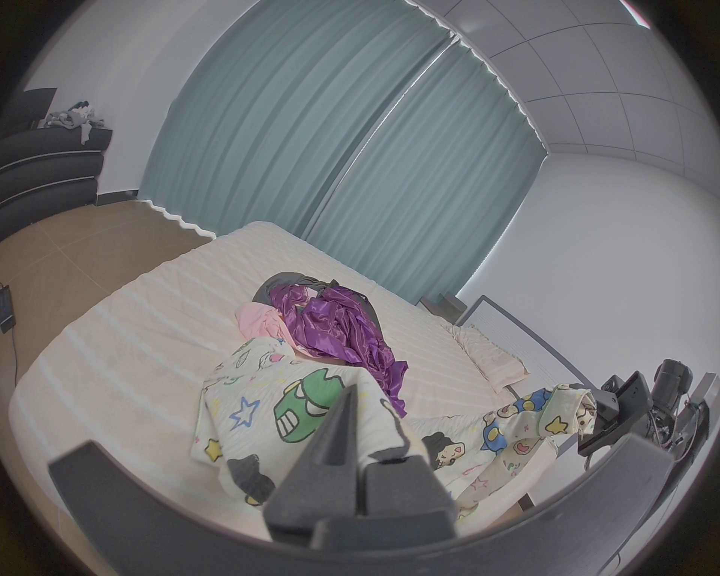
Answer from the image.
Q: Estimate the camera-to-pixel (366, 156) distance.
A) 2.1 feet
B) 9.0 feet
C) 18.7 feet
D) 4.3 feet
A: D
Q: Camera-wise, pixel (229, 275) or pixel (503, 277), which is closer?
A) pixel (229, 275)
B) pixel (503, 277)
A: A
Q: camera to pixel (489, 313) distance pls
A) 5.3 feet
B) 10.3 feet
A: A
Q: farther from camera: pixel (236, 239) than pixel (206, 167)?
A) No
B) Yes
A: A
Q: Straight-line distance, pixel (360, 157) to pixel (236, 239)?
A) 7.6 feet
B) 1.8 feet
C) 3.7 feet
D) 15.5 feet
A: C
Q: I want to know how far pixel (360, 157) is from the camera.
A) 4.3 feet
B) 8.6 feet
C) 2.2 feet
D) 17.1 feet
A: A
